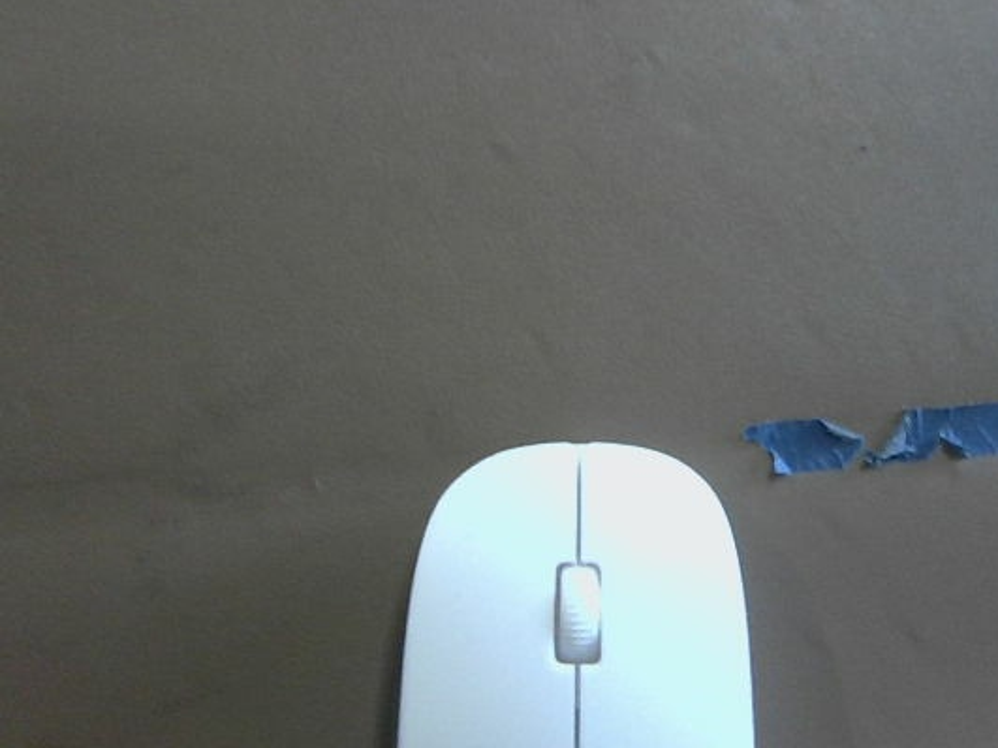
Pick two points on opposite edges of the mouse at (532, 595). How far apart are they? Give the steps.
True size: about 5.5 cm
Opposite edges: (410, 595), (743, 595)
Apparent size = 743 - 410 = 333 px
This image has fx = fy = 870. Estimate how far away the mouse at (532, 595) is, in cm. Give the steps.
Distance from the camera = focal length * true size / apparent size = 870 * 5.5 / 333 = 14.4 cm
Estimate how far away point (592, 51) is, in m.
0.174
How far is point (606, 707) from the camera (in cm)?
13.7
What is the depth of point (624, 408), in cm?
16.6
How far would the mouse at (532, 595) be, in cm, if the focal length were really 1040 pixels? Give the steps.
Distance from the camera = focal length * true size / apparent size = 1040 * 5.5 / 333 = 17.2 cm
